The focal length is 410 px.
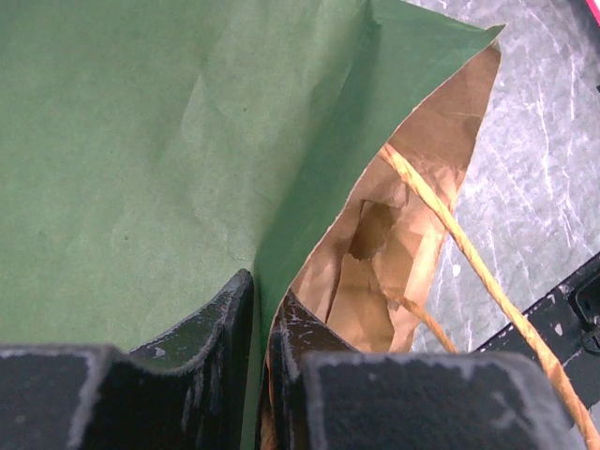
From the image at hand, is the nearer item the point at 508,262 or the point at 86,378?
the point at 86,378

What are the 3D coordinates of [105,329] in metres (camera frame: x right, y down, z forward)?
(-0.112, 0.060, 0.226)

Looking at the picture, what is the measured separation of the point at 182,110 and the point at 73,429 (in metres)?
0.234

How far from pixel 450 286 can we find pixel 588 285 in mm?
159

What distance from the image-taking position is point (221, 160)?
0.240m

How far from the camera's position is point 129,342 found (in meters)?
0.230

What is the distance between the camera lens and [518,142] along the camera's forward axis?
0.448 meters

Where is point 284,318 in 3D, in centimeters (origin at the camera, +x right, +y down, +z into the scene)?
(-0.4, 2.3, 9.9)

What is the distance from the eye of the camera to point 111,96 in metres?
0.235

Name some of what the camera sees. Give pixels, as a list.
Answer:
- cord handle (485, 271)

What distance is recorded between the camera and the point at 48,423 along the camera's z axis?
2.9 centimetres

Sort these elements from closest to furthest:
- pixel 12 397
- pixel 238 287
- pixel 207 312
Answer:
1. pixel 12 397
2. pixel 207 312
3. pixel 238 287

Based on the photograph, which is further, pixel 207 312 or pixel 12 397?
pixel 207 312

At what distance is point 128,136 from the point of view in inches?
9.27

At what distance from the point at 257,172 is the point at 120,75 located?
10.2 centimetres

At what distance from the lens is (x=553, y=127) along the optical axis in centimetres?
46.7

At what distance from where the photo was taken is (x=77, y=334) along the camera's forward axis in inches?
8.85

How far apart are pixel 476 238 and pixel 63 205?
0.363 metres
